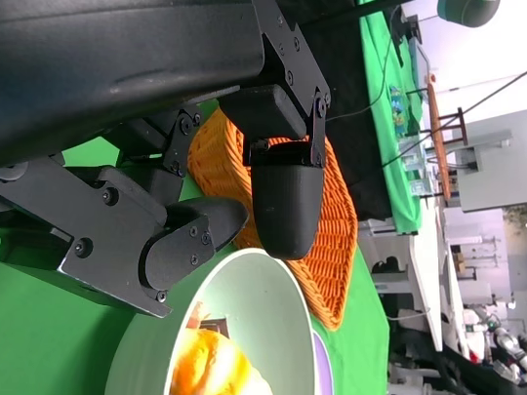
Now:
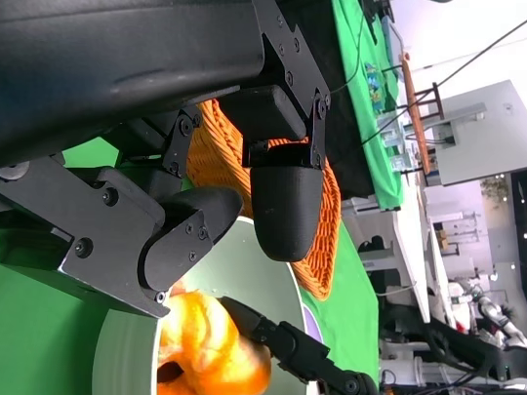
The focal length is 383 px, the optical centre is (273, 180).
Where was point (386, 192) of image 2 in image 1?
[404, 216]
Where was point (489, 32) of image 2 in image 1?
[519, 57]
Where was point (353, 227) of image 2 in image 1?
[369, 249]
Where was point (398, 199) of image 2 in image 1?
[416, 224]
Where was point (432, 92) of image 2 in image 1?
[457, 118]
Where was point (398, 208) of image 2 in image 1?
[416, 232]
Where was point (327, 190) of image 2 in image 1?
[344, 216]
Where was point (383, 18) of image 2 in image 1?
[410, 39]
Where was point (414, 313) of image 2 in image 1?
[426, 339]
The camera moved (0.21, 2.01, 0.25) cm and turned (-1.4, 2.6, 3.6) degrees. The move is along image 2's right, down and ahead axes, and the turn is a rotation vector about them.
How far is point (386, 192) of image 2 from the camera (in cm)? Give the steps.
Match in image 1: (404, 216)
Lens distortion: small
With the camera's turn undone = (404, 216) rotated by (1.4, -2.6, -3.6) degrees = (386, 199)
Disparity in y = 199 - 192 = 7 px, too small to triangulate
Depth: about 111.0 cm
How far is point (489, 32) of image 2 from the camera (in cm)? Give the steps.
Match in image 1: (519, 57)
Lens distortion: small
With the camera's turn undone = (519, 57) rotated by (1.4, -2.6, -3.6) degrees = (489, 36)
Disparity in y = 36 - 32 = 4 px, too small to triangulate
Depth: about 188.8 cm
